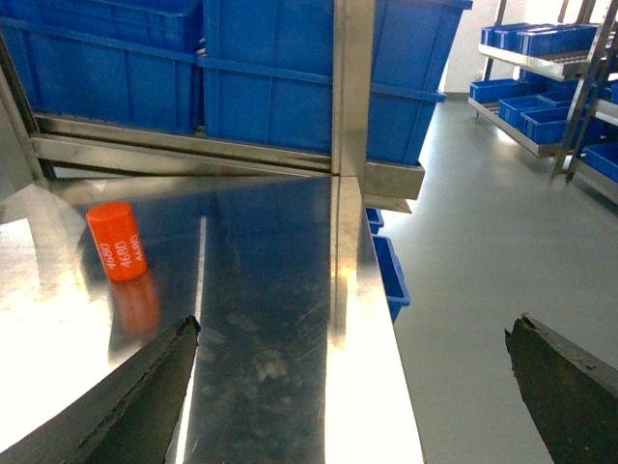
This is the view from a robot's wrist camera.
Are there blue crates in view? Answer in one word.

Yes

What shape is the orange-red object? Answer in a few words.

Short upright cylinder

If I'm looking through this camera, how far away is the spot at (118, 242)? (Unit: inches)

17.1 in

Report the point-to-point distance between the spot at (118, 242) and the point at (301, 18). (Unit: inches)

20.1 in

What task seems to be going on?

A gripper seems to be getting ready to pick up the orange-red object.

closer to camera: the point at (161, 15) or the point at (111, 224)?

the point at (111, 224)

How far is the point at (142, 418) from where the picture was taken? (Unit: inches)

3.1 in

